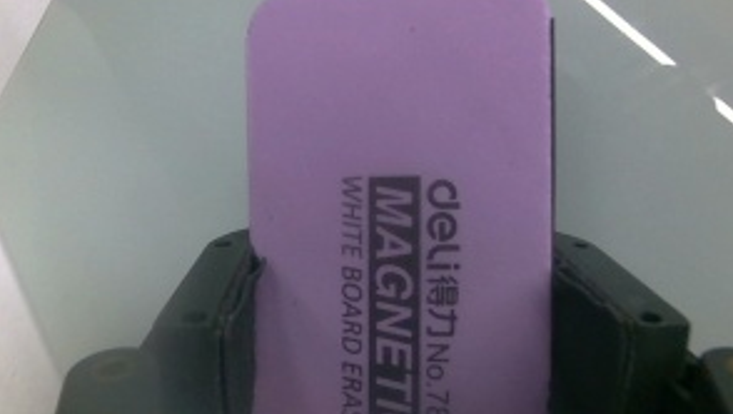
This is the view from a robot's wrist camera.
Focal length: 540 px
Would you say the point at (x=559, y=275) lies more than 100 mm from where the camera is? No
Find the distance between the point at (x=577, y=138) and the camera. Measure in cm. 11.5 cm
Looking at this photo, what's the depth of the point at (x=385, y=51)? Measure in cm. 8.2 cm
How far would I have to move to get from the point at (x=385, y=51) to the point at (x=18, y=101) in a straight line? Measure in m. 0.185 m
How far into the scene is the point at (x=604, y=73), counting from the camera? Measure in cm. 11.4 cm
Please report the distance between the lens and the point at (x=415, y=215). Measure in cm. 7.9 cm
